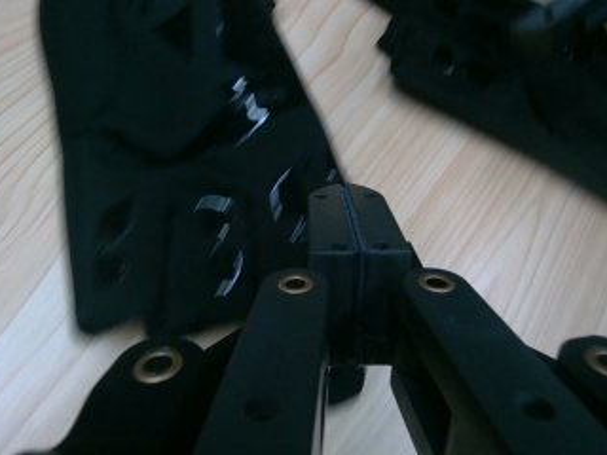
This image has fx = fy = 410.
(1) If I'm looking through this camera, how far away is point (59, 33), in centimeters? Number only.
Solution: 17.3
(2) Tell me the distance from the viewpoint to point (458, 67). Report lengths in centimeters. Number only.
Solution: 17.3
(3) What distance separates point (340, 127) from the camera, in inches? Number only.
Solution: 6.8
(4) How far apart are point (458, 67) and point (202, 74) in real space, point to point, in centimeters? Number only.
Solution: 10.6
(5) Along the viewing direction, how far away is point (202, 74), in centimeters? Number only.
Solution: 16.3
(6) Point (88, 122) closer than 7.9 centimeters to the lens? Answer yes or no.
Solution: No.
